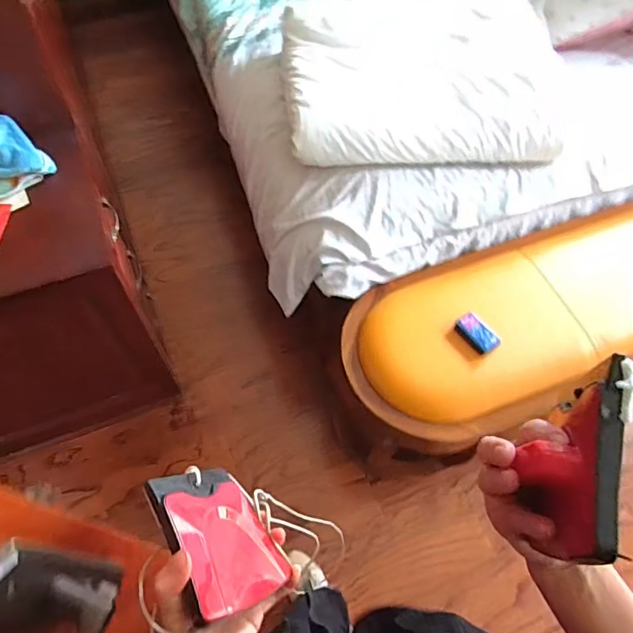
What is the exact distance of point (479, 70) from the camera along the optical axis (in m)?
1.182

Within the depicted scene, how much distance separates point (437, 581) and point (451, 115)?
1.140 m

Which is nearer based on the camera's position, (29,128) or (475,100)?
(29,128)

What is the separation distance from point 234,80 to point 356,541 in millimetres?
1347

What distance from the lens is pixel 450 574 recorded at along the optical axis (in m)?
1.245

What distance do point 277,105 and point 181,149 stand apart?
149.5 cm

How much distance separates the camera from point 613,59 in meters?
1.398

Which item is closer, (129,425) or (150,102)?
(129,425)

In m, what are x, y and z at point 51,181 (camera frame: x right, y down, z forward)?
(-0.559, -0.283, 1.027)

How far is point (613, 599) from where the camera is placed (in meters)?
0.353

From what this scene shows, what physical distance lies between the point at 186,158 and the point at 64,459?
5.707 feet

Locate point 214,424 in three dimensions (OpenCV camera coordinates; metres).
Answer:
(-0.316, 0.337, 1.505)

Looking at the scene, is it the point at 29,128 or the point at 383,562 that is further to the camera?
the point at 383,562

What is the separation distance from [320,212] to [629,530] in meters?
1.277

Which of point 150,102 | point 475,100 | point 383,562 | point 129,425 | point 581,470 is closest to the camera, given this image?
point 581,470

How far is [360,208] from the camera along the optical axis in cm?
115.3

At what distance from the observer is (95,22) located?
7.874 feet

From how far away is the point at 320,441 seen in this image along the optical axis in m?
1.465

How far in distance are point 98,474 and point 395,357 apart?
3.329 ft

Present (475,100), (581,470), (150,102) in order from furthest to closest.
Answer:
(150,102) > (475,100) > (581,470)

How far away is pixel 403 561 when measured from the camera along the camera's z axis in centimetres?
133.0

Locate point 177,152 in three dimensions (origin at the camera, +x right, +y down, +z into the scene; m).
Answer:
(-0.742, -0.866, 2.638)

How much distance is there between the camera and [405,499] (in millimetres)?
1342
